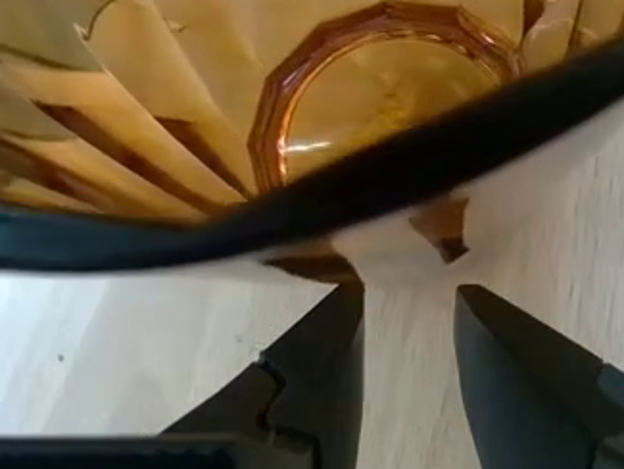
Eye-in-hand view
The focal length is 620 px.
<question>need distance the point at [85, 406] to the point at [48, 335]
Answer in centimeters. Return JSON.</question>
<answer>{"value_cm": 2.4}</answer>
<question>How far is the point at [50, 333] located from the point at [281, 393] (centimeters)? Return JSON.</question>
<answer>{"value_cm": 13.4}</answer>
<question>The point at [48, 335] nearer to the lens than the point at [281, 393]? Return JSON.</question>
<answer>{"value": false}</answer>
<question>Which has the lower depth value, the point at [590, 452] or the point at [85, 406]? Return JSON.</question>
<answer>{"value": "point at [590, 452]"}</answer>
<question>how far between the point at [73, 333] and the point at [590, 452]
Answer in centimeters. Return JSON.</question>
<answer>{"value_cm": 15.1}</answer>
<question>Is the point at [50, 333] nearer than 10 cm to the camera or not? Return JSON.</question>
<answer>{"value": false}</answer>
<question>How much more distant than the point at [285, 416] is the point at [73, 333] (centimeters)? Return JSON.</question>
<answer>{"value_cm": 11.5}</answer>
